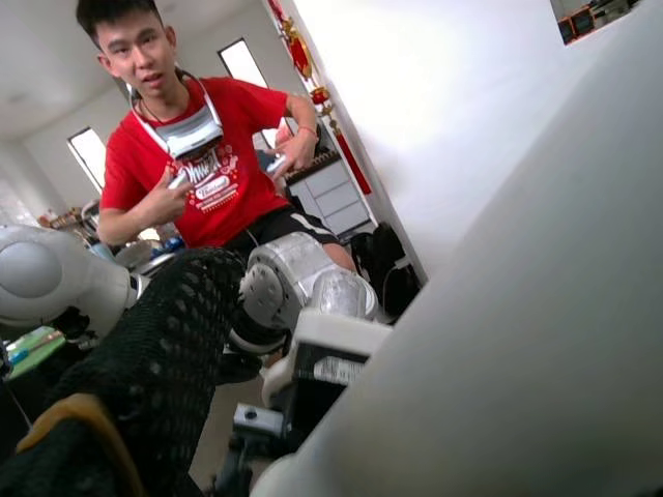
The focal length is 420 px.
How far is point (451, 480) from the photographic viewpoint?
0.253 feet

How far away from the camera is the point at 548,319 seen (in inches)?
2.74

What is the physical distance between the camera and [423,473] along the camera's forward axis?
0.08m

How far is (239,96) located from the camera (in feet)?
3.89

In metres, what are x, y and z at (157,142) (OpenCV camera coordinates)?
(-0.464, -0.277, 1.140)

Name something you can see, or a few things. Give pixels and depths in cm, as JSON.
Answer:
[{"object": "red shirt", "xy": [202, 155], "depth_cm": 118.3}]

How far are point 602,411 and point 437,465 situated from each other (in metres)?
0.03

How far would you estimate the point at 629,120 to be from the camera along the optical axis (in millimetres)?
67

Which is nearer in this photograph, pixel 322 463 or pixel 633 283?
pixel 633 283

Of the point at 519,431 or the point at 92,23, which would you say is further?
the point at 92,23

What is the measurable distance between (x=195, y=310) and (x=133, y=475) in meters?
0.03

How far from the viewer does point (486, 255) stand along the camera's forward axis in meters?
0.08

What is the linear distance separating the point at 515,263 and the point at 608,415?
0.092ft

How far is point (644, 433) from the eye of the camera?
68mm

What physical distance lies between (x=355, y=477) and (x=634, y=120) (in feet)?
0.28

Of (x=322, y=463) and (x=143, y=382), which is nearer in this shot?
(x=143, y=382)

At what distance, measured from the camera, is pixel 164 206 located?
0.99 metres

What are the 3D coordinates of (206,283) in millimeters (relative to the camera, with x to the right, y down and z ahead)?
(-23, 7, 78)
